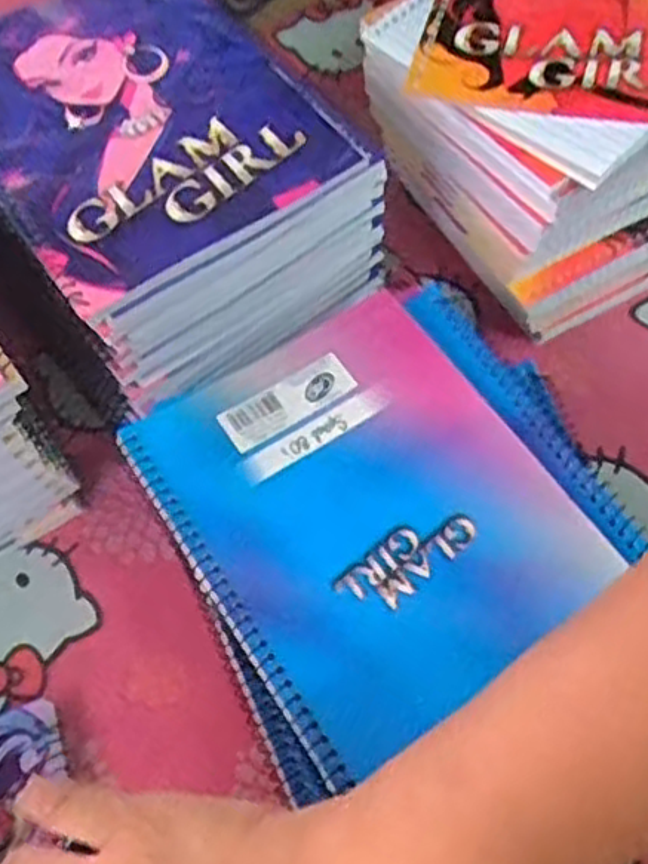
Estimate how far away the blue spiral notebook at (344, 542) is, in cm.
41.9
